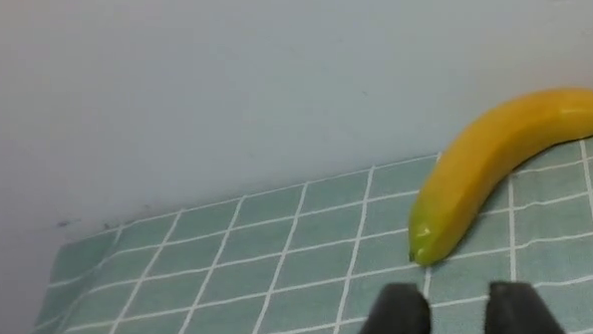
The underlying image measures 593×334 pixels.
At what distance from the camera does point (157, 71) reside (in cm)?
61.1

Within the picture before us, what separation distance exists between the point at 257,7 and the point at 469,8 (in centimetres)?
13.4

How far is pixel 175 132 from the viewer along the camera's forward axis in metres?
0.63

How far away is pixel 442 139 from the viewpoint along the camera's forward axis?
603 mm

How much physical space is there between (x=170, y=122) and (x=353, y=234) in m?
0.16

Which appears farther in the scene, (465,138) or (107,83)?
(107,83)

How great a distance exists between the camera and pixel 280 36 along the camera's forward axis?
1.913 feet

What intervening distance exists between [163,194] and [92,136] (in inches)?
2.50

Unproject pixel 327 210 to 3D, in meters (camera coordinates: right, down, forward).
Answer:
(0.020, 0.028, 0.582)

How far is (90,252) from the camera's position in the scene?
2.167 feet

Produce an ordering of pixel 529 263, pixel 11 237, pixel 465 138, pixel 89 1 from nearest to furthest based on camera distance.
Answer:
1. pixel 529 263
2. pixel 465 138
3. pixel 89 1
4. pixel 11 237

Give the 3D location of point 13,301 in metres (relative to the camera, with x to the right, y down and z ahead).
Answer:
(-0.212, 0.102, 0.738)

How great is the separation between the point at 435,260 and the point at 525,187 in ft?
0.27

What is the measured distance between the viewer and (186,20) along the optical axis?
588 mm

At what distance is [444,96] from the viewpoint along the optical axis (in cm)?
58.5

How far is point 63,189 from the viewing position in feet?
2.21

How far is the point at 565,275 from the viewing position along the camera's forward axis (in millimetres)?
436

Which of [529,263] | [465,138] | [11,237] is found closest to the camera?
[529,263]

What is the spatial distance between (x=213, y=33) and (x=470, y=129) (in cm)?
17.8

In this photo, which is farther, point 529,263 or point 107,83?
point 107,83

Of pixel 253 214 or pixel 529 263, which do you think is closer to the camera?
pixel 529 263

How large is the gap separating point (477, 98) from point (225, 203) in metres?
0.19

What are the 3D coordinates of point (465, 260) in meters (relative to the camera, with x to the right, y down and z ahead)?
(0.090, 0.051, 0.479)
